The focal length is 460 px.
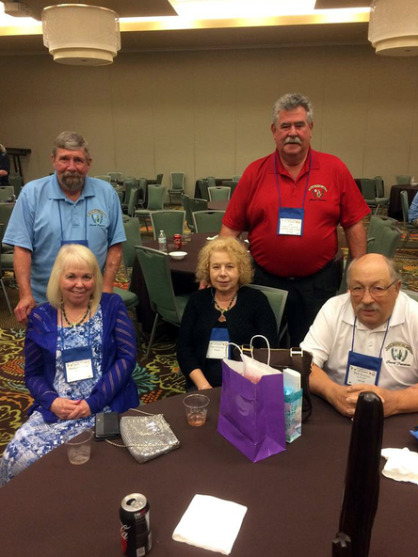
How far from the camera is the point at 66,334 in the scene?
1.98 metres

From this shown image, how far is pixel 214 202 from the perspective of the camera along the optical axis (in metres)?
7.35

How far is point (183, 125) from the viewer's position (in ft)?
41.7

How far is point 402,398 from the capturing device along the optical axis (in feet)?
4.88

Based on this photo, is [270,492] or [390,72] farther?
[390,72]

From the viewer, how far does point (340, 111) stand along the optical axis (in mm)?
11865

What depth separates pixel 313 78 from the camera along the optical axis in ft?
38.4

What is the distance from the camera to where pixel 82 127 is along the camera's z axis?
13077mm

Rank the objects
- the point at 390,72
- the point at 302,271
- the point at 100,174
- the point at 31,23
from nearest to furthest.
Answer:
the point at 302,271 → the point at 31,23 → the point at 390,72 → the point at 100,174

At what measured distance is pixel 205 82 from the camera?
12.2 meters

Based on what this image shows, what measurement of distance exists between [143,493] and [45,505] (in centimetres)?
24

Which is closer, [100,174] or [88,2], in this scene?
[88,2]

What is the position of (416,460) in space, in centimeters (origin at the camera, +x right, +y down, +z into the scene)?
(57, 50, 125)

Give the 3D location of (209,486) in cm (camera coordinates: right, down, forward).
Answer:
(0, 54, 118)

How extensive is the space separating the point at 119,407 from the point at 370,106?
39.0 ft

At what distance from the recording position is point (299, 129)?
2.40m

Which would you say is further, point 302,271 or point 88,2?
point 88,2

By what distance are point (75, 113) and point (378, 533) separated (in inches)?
539

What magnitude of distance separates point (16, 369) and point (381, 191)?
32.5 feet

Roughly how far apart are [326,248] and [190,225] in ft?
18.4

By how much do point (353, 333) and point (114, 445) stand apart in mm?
975

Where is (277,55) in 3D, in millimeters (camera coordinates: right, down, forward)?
(1753, -5719, 11687)

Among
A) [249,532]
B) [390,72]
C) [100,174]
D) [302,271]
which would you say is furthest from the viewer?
[100,174]
